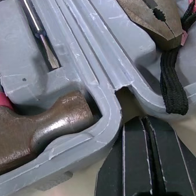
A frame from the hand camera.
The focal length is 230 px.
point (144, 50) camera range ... 10.1 cm
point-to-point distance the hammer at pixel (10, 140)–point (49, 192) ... 2.9 cm
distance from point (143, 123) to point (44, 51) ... 6.3 cm
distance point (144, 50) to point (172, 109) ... 3.5 cm
